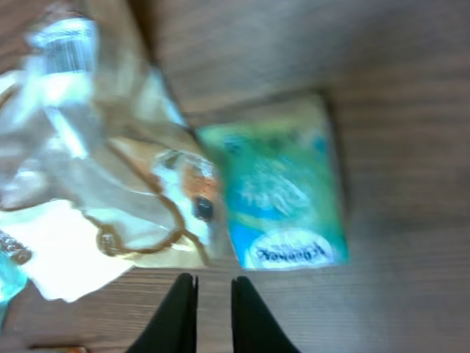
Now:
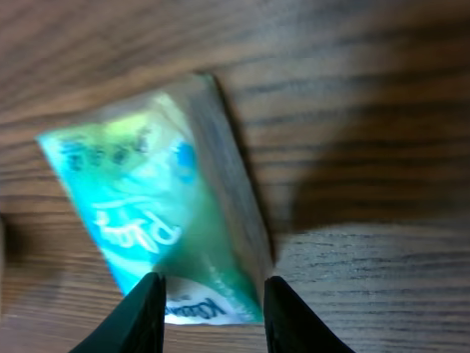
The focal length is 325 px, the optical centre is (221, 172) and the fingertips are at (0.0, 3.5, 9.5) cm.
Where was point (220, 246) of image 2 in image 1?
[331, 207]
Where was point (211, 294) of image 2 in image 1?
[318, 239]
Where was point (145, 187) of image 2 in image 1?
[291, 165]
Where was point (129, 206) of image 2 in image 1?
[275, 178]
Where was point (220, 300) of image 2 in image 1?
[323, 243]
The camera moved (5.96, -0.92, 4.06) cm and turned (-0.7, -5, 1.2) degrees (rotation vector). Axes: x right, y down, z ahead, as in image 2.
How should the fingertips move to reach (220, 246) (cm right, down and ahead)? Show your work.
Same point in image 1: (331, 207)
Lens distortion: small
With the camera's turn undone = (331, 207) rotated by (0.7, 5, -1.2) degrees = (364, 201)
Parallax in x = 364 - 220 = 144 px
Pixels from centre = 364 - 221 = 143 px
Depth = (focal length · move right - pixels from centre · move ahead) / parallax = (325 · 5.96 - 143 · 4.06) / 144 = (1937 - 580.58) / 144 = 1356.42 / 144 = 9.4 cm
Right of the camera = (x - centre x) · depth / focal length = (220 - 221) · 9.4 / 325 = 0.0 cm
Down from the camera = (y - centre y) · depth / focal length = (246 - 172) · 9.4 / 325 = 2.1 cm
Offset = (right, down, depth) - fingertips = (0.0, 2.1, 9.4) - (0.0, 3.5, 9.5) = (0.0, -1.4, -0.1) cm
Between the fingers? maybe
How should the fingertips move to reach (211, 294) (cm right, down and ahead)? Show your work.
Same point in image 1: (318, 239)
Lens distortion: small
With the camera's turn undone = (318, 239) rotated by (0.7, 5, -1.2) degrees = (351, 234)
Parallax in x = 351 - 211 = 140 px
Pixels from centre = 351 - 221 = 130 px
Depth = (focal length · move right - pixels from centre · move ahead) / parallax = (325 · 5.96 - 130 · 4.06) / 140 = (1937 - 527.8) / 140 = 1409.2 / 140 = 10.1 cm
Right of the camera = (x - centre x) · depth / focal length = (211 - 221) · 10.1 / 325 = -0.3 cm
Down from the camera = (y - centre y) · depth / focal length = (294 - 172) · 10.1 / 325 = 3.8 cm
Offset = (right, down, depth) - fingertips = (-0.3, 3.8, 10.1) - (0.0, 3.5, 9.5) = (-0.3, 0.3, 0.6) cm
Between the fingers? yes
